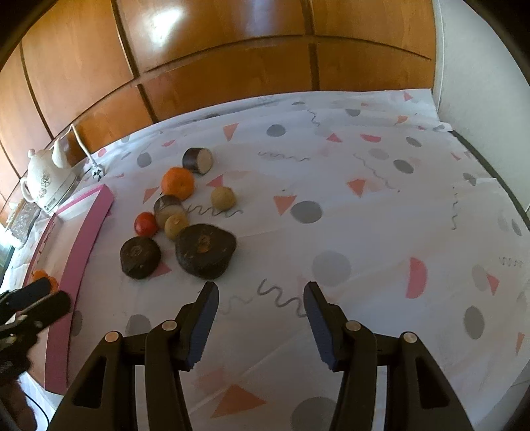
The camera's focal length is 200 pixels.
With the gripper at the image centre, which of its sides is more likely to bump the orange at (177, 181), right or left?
left

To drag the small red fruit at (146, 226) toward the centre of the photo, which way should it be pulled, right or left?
right

